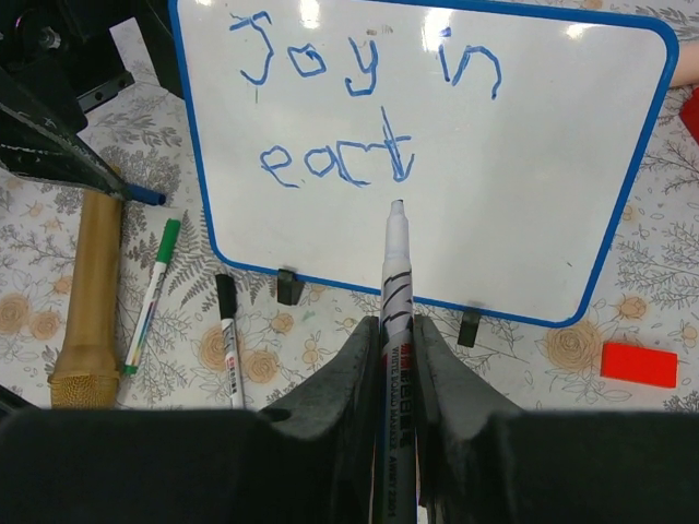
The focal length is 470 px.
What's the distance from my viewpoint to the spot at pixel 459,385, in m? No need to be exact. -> 0.09 m.
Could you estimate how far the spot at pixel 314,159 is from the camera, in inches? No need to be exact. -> It's about 13 in away.
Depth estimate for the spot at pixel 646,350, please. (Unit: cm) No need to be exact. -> Looks like 33 cm.
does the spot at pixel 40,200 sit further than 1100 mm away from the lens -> No.
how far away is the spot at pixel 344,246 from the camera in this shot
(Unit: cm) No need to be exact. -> 37 cm.
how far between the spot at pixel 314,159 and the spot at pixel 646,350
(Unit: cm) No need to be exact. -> Somewhere around 28 cm.
